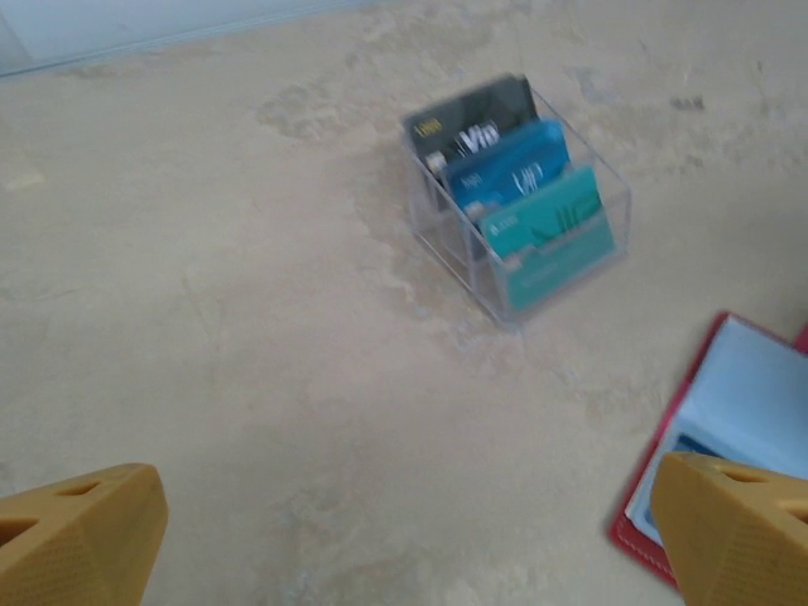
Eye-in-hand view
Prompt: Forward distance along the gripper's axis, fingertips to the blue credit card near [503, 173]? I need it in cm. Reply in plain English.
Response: Ignoring sideways offset, the blue credit card near [503, 173] is ahead of the fingertips along the gripper's pointing direction by 22.4cm.

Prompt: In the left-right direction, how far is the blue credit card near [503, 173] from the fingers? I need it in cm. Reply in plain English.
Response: The arm's lateral step to align the jaws with the blue credit card near [503, 173] is 5.9cm to the right.

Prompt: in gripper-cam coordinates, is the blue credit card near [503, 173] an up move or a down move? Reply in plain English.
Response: For the fingers to point right at the blue credit card near [503, 173], the wrist-cam view says move up.

